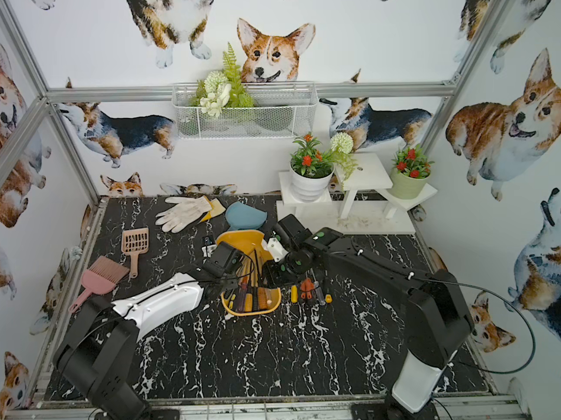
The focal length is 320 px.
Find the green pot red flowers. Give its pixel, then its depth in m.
(411, 171), 0.935 m
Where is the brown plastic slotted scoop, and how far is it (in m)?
(134, 242), 1.105 m
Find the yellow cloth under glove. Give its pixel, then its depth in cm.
(216, 207), 119.3 cm
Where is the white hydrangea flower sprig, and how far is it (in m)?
(339, 156), 0.917 m
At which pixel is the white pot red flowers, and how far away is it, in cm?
(305, 188), 94.6 cm
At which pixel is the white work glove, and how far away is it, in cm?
(174, 219), 113.9 cm
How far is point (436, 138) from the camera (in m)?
1.06
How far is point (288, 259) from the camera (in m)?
0.76
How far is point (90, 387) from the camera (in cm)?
44.2
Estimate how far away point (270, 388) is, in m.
0.81
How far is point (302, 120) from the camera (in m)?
1.01
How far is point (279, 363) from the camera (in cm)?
84.8
